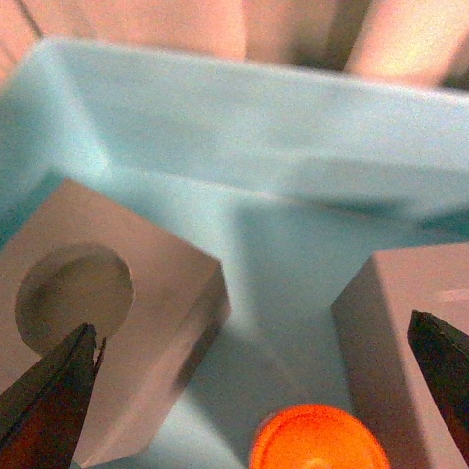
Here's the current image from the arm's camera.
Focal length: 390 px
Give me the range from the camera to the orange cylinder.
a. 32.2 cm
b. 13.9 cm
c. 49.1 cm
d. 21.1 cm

b.

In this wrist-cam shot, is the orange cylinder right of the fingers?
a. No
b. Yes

b.

